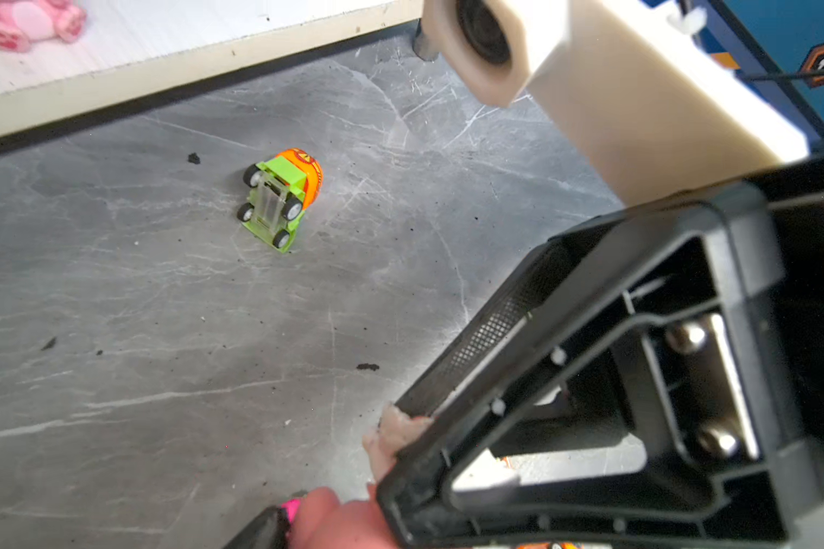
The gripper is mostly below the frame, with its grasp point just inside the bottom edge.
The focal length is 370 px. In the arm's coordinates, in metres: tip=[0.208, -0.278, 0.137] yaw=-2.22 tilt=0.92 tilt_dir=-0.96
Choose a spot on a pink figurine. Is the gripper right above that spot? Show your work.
Pink figurine: at (16, 23)
Where the gripper would land: (447, 529)
Offset right in the picture ≈ -0.159 m
Offset up in the picture ≈ 0.163 m
Picture right, in the arm's axes = (cos(yaw), sin(yaw)) = (cos(-2.22), sin(-2.22)) = (-0.605, -0.797)
Picture up, in the arm's axes = (-sin(yaw), cos(yaw)) = (0.797, -0.605)
Move = offset right × picture right + offset up × picture up = -0.159 × (-0.605, -0.797) + 0.163 × (0.797, -0.605) = (0.226, 0.028) m
Target = tip + move = (0.208, -0.278) + (0.226, 0.028) = (0.434, -0.250) m
Distance to move = √(0.226² + 0.028²) = 0.228 m
Lined up (within 0.02 m)? 0.228 ≥ 0.02, so no
